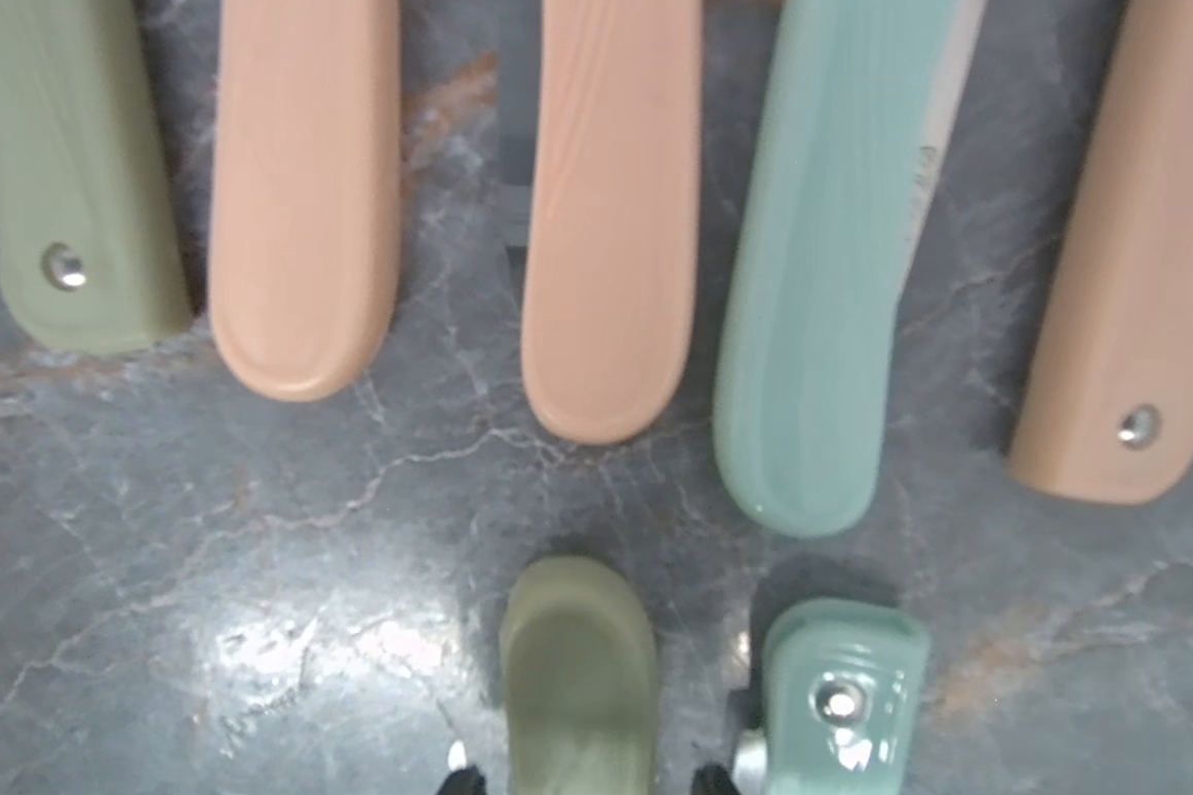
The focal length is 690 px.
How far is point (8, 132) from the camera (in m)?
0.087
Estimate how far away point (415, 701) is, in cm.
11.0
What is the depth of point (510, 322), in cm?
9.8
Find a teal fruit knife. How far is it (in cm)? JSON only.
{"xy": [837, 738], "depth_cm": 10.1}
